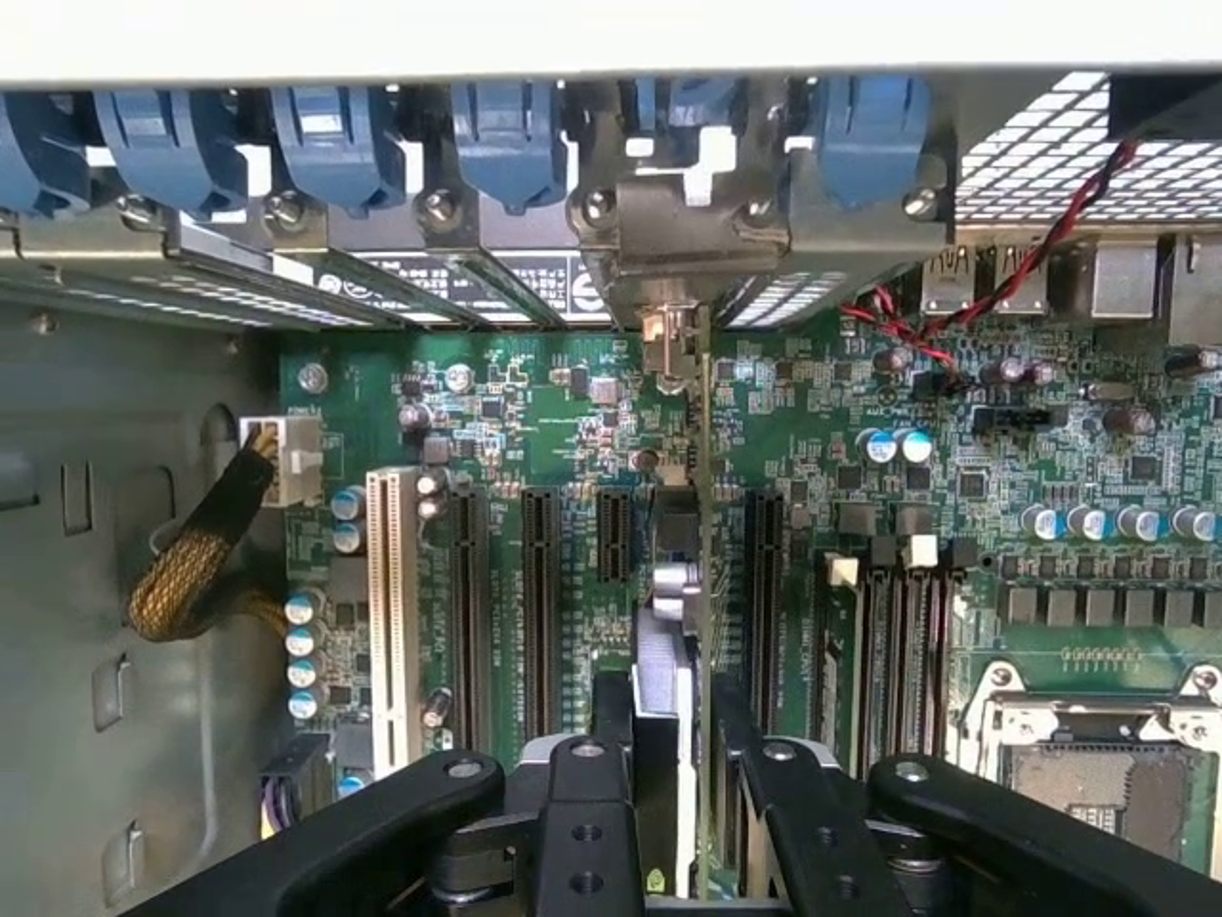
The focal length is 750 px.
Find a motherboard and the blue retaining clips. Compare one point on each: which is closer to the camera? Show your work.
Motherboard: pixel (823, 383), depth ≈ 20.6 cm
Blue retaining clips: pixel (508, 132), depth ≈ 8.3 cm
Comparison: 8.3 < 20.6
Answer: blue retaining clips
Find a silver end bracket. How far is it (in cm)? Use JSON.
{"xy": [669, 239], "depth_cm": 9.8}
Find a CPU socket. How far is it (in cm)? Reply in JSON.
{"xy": [1096, 763], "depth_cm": 20.8}
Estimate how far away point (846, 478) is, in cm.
20.7
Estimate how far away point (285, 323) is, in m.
0.190
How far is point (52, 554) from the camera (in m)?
0.142
